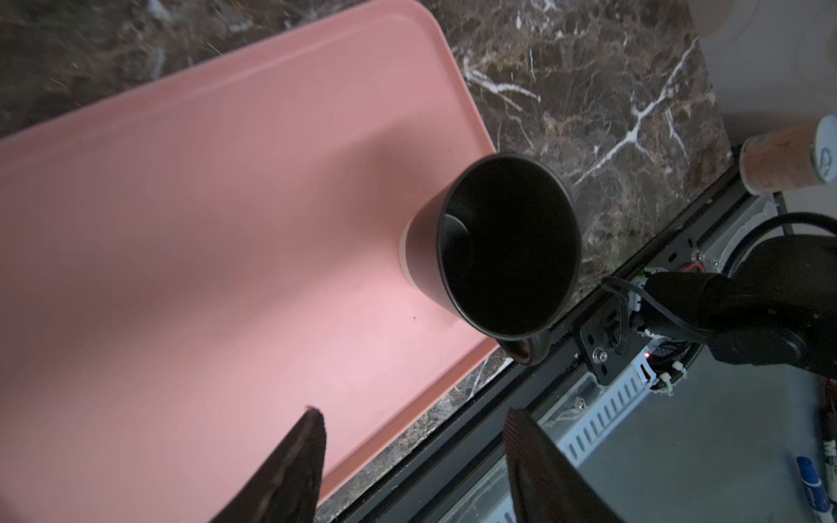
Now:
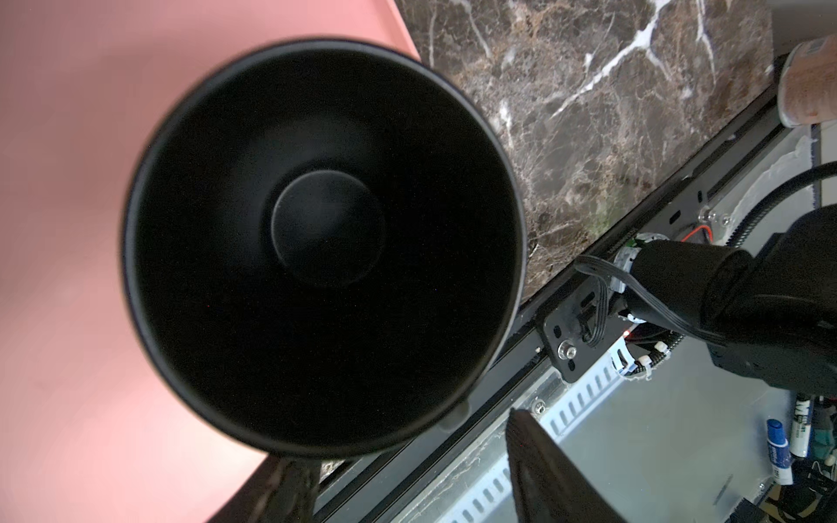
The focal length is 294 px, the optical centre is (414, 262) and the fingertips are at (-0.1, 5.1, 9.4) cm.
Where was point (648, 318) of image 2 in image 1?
[661, 332]
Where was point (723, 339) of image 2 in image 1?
[714, 332]
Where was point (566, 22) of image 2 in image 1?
[579, 127]
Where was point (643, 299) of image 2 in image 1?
[654, 306]
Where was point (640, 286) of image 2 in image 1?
[651, 298]
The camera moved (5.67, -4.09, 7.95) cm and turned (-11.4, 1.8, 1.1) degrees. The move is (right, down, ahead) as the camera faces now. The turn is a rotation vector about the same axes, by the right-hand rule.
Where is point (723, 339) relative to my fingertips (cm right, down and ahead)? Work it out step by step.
Same point in image 1: (714, 332)
Lens distortion: small
With the camera's turn undone = (714, 332) rotated by (11.4, -1.8, -1.1) degrees = (690, 266)
Disparity in y = 266 - 339 = -73 px
Pixels from centre = 266 - 262 = 4 px
Depth = (focal length · move down - pixels from centre · move ahead) / disparity = (294 · (-4.09) - 4 · 7.95) / (-73) = (-1202.46 - 31.8) / (-73) = -1234.26 / (-73) = 16.9 cm
Right of the camera ≈ 17.8 cm
Down from the camera ≈ 4.1 cm
Offset = (right, down, depth) - fingertips = (17.8, 4.1, 16.9) - (-0.1, 5.1, 9.4) = (17.9, -1.0, 7.5) cm
Between the fingers? no
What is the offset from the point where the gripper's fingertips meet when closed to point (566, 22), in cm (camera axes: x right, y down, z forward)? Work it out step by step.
Same point in image 1: (579, 127)
Lens distortion: small
With the camera's turn undone = (579, 127) rotated by (11.4, -1.8, -1.1) degrees = (583, 48)
Disparity in y = 48 - 22 = 26 px
Pixels from centre = 48 - 262 = -214 px
Depth = (focal length · move down - pixels from centre · move ahead) / disparity = (294 · (-4.09) - (-214) · 7.95) / 26 = (-1202.46 - (-1701.3)) / 26 = 498.84 / 26 = 19.2 cm
Right of the camera ≈ 9.9 cm
Down from the camera ≈ -14.7 cm
Offset = (right, down, depth) - fingertips = (9.9, -14.7, 19.2) - (-0.1, 5.1, 9.4) = (10.0, -19.8, 9.8) cm
Between the fingers? no
